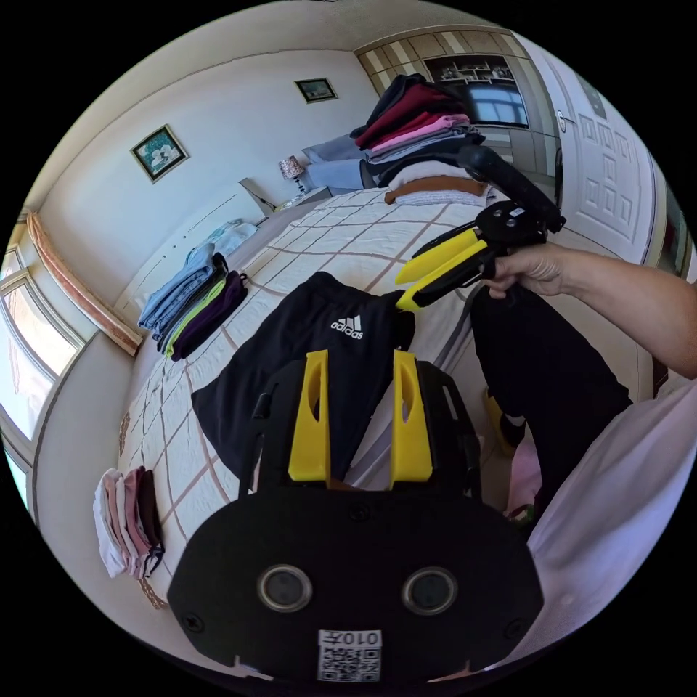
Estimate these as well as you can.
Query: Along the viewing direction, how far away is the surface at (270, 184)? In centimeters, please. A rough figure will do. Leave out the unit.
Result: 166
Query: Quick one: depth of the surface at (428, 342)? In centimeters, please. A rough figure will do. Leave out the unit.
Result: 29
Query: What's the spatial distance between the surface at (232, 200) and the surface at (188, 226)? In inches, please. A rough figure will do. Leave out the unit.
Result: 20
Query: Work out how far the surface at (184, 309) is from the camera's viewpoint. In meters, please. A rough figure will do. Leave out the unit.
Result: 0.53
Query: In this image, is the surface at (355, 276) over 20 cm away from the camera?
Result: yes
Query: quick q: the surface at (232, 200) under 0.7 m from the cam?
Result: no
